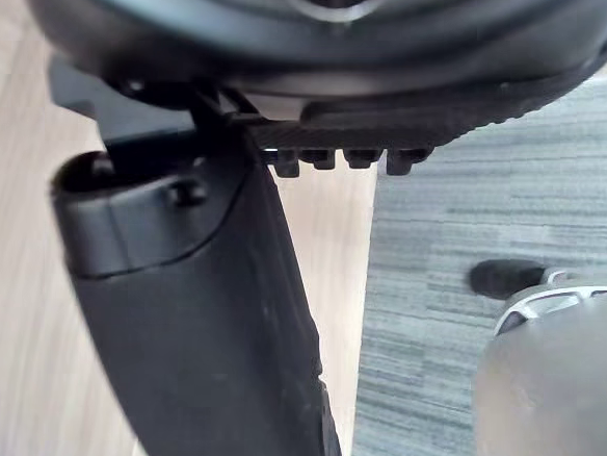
Is the point at <319, 415> nearer to the point the photo was taken from than the point at <358, 216>? Answer: Yes
Is the point at <31, 268> nearer to the point the photo was taken from than the point at <546, 178>? Answer: Yes
Is the point at <111, 228> nearer to the point the photo was taken from than the point at <401, 422>? Answer: Yes
Check whether the distance from the camera to the point at <344, 219> is below 200 centimetres. Answer: Yes
Can you measure the point at <358, 216> to the point at <344, 219>? A rough figure will do. Write numbers in words. Answer: Three centimetres
